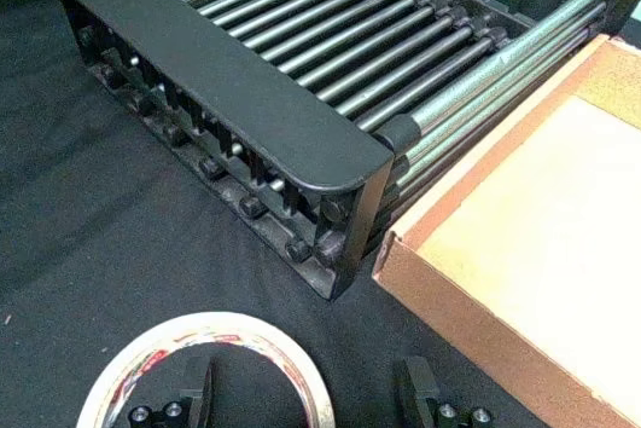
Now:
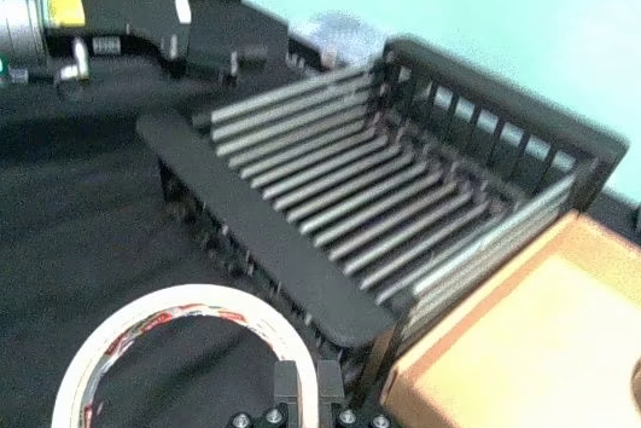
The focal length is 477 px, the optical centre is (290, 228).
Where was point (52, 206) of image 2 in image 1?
out of view
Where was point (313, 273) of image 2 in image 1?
[268, 101]
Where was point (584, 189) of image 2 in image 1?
out of view
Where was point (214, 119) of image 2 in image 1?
out of view
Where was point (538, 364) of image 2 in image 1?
[562, 223]
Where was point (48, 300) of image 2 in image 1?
out of view
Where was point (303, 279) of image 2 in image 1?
[254, 110]
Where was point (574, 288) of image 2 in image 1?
[599, 133]
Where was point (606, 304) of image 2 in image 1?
[638, 148]
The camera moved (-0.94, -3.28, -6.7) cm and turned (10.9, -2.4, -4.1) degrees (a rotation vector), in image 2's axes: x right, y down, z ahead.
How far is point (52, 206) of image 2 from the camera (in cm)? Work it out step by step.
Same point in image 1: out of view, so can't triangulate
Depth ~ 38.2 cm
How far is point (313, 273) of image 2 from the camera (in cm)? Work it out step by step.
Same point in image 1: (268, 101)
Lens distortion: small
Corrected for the turn = (268, 101) rotated by (-10.9, 2.4, 4.1) degrees = (294, 194)
Shift in y = 194 - 273 = -79 px
Pixels from centre = 194 - 228 = -34 px
Depth = (focal length * move down - pixels from centre * move ahead) / shift = (477 * (-3.28) - (-34) * (-6.7)) / (-79) = (-1564.56 - 227.8) / (-79) = -1792.36 / (-79) = 22.7 cm
